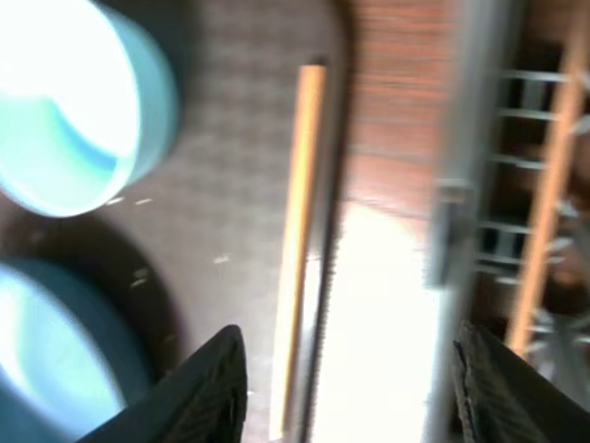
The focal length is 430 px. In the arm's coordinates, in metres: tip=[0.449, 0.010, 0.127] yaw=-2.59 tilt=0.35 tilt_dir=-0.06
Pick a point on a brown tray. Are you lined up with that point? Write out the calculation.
Brown tray: at (178, 249)
Going straight down, the gripper lands at: (420, 212)
Offset right in the picture ~ -0.154 m
Offset up in the picture ~ -0.037 m
Picture right, in the arm's axes = (cos(yaw), sin(yaw)) = (cos(-2.59), sin(-2.59)) = (-0.852, -0.524)
Picture up, in the arm's axes = (-sin(yaw), cos(yaw)) = (0.524, -0.852)
Move = offset right * picture right + offset up * picture up = -0.154 * (-0.852, -0.524) + (-0.037) * (0.524, -0.852) = (0.112, 0.112) m
Goal = tip + move = (0.449, 0.010) + (0.112, 0.112) = (0.561, 0.122) m
Distance to move = sqrt(0.112**2 + 0.112**2) = 0.158 m
Lined up (within 0.02 m)? 0.158 >= 0.02, so no
